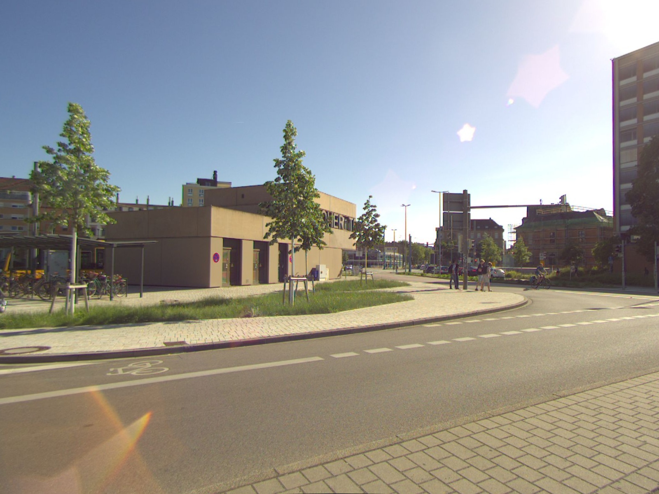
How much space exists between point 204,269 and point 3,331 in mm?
14494

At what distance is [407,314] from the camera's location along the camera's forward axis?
10.8 meters

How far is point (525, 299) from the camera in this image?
16.4 m

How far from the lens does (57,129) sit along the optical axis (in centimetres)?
1141

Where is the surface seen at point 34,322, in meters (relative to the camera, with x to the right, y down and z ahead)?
(-7.35, 1.80, 10.27)

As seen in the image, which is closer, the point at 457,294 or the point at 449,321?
the point at 449,321

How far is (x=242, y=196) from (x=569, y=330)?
28679 millimetres

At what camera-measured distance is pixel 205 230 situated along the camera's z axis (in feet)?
76.8

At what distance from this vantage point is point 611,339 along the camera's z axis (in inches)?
289

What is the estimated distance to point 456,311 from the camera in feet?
37.8

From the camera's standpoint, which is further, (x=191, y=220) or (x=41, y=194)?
(x=191, y=220)

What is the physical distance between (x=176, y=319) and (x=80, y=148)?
552cm

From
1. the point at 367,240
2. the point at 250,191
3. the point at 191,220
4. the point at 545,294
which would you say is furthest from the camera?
the point at 250,191

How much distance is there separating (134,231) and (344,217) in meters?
21.3

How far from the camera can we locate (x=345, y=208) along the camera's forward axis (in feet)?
135

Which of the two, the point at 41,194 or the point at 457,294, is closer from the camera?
the point at 41,194

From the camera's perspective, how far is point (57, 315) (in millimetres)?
10704

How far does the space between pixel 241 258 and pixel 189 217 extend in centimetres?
416

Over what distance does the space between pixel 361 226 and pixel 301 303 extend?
14956mm

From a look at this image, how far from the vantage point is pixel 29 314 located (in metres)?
10.7

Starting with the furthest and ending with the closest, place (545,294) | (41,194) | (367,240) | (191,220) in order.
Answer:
(367,240), (191,220), (545,294), (41,194)

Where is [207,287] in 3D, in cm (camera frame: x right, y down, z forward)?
(-661, 209, 2214)

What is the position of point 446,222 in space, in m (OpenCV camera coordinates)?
(7.64, -1.54, 26.26)
